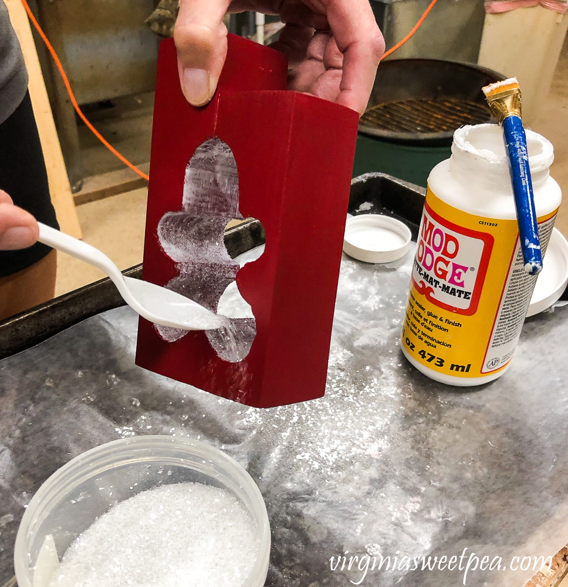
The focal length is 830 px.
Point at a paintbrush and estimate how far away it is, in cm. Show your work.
Pixel: (518, 165)
Edges: (502, 81), (536, 273)
Span in pixels = √((536 - 502)² + (273 - 81)²) = 195 px
Real span ≈ 9.6 cm
Depth = focal length × real span / span in pixels = 830 × 9.6 / 195 = 40.9 cm
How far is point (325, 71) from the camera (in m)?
0.533
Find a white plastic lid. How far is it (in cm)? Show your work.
Pixel: (376, 238)
Edges: (344, 236), (409, 241)
Span in pixels = √((409 - 344)² + (241 - 236)²) = 65 px
Real span ≈ 5.0 cm
Depth = focal length × real span / span in pixels = 830 × 5.0 / 65 = 63.8 cm
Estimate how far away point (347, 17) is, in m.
0.466
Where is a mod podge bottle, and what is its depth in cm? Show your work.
Pixel: (473, 260)
Edges: (449, 383), (500, 128)
Span in pixels = √((500 - 449)² + (383 - 128)²) = 260 px
Real span ≈ 14.0 cm
Depth = focal length × real span / span in pixels = 830 × 14.0 / 260 = 44.7 cm
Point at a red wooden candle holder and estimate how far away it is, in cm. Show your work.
Pixel: (268, 188)
Edges: (244, 41), (250, 405)
Span in pixels = √((250 - 244)² + (405 - 41)²) = 364 px
Real span ≈ 18.3 cm
Depth = focal length × real span / span in pixels = 830 × 18.3 / 364 = 41.7 cm
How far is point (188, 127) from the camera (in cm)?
41.4
